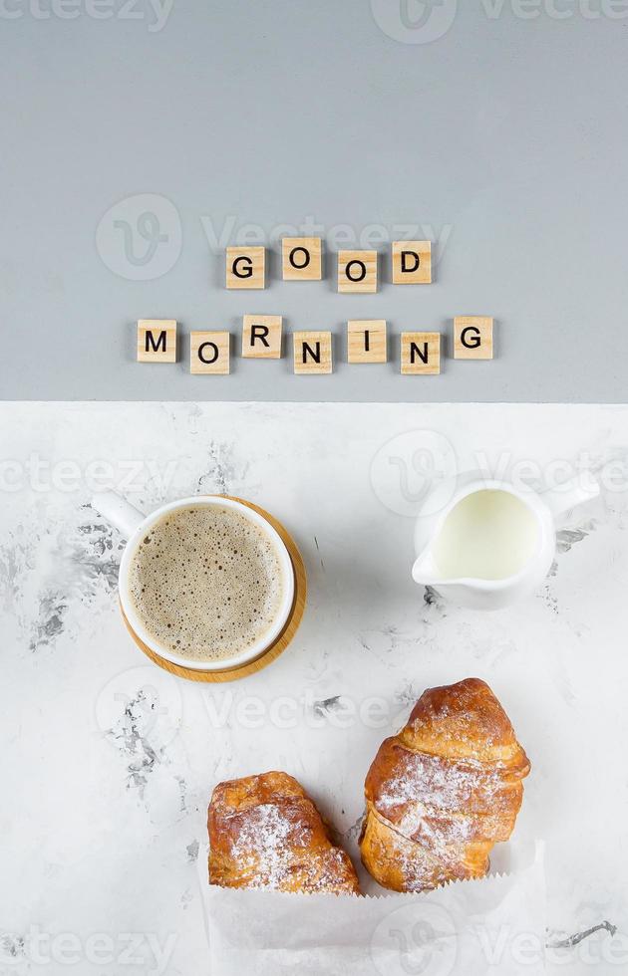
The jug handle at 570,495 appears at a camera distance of 652 millimeters.
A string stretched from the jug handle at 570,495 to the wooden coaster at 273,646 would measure 170 millimeters.
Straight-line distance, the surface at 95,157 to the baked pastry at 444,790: 402 millimeters.
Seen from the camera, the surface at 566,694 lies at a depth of 713 millimeters.
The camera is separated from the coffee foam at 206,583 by 653 millimeters.
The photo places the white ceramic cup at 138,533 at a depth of 653 millimeters.
